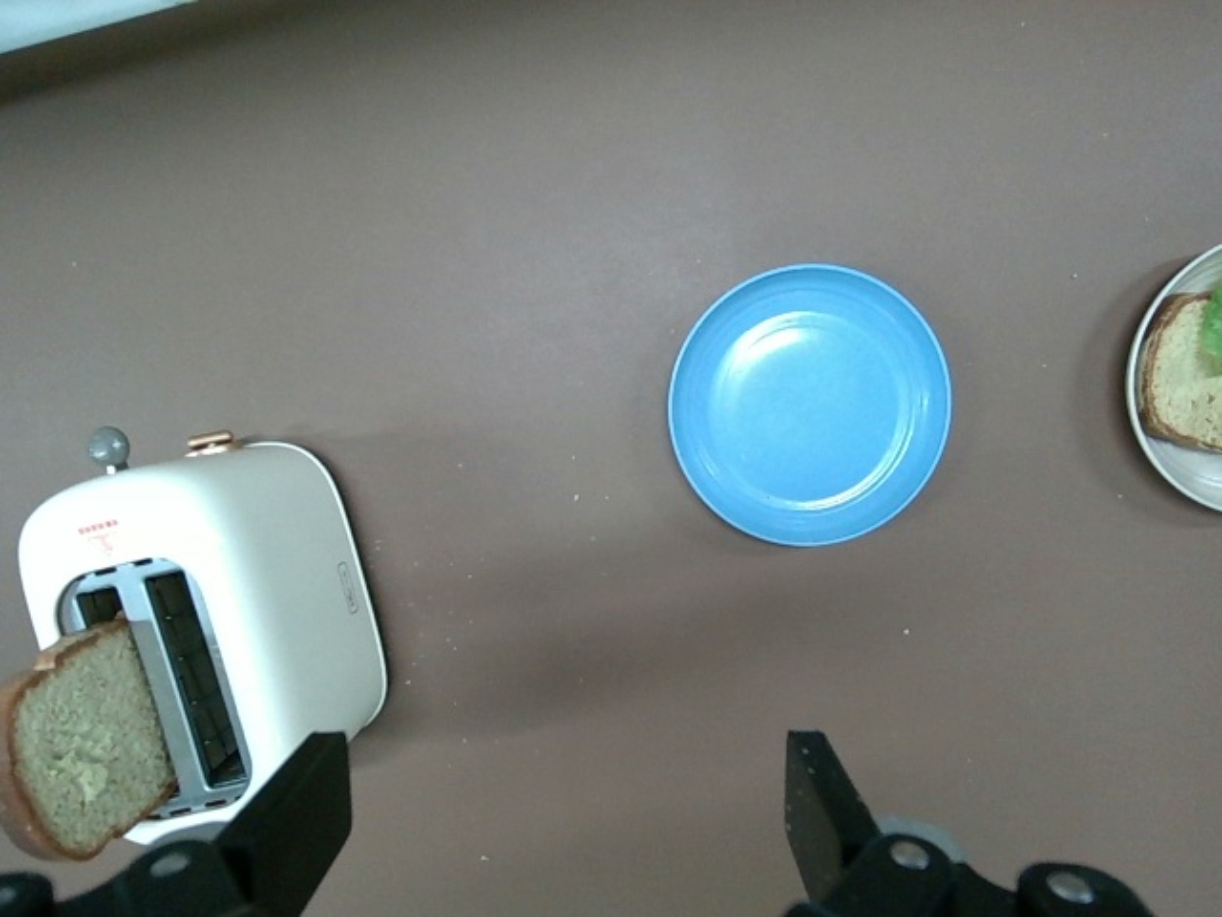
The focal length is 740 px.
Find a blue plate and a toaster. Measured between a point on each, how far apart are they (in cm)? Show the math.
Blue plate: pixel (812, 381), depth: about 53.3 cm
Toaster: pixel (222, 549), depth: about 41.2 cm
Difference in the image plane: about 37.8 cm
Depth difference = 53.3 - 41.2 = 12.1 cm
Straight-line distance = sqrt(difference in the image plane^2 + depth difference^2) = sqrt(37.8^2 + 12.1^2) = 39.7 cm
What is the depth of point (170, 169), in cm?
54.7
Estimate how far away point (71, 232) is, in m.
0.555
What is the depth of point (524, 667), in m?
0.574
